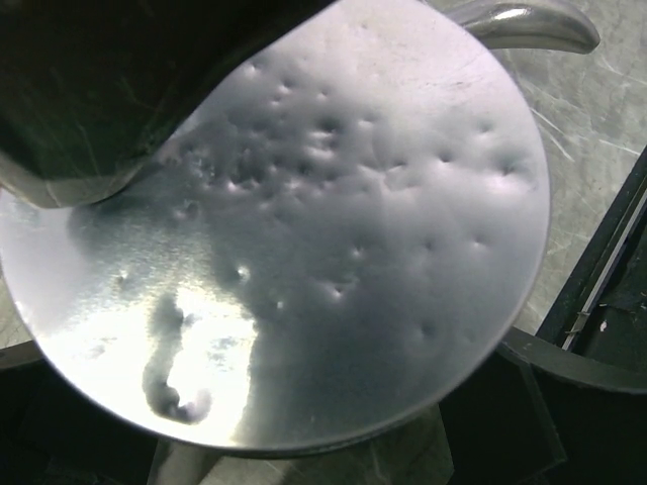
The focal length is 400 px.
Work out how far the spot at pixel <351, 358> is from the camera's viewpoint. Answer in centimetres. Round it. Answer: Looks like 5 centimetres.
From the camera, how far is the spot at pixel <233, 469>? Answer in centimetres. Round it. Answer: 12 centimetres.
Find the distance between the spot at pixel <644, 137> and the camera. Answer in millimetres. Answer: 171 millimetres from the camera.
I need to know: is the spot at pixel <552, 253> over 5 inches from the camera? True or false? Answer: True.
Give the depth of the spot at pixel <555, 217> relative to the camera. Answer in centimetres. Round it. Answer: Maybe 16 centimetres.
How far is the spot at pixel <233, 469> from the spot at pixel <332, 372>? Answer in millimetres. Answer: That's roughly 96 millimetres.
